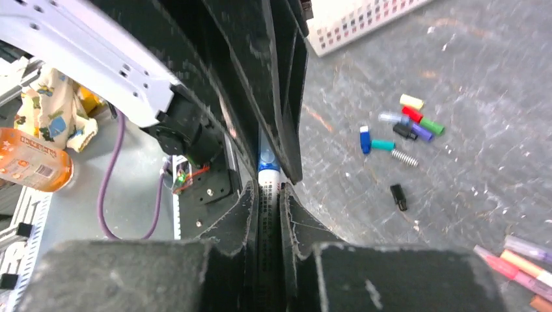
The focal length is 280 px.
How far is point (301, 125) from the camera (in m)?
0.46
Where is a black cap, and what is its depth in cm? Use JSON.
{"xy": [403, 129], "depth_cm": 38.4}
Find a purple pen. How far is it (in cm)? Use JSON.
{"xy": [530, 249], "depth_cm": 27.8}
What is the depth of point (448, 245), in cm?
30.8
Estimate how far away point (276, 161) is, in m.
0.14
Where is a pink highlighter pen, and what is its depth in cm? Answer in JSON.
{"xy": [506, 269], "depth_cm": 27.8}
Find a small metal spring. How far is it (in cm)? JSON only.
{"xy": [397, 154], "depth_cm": 37.6}
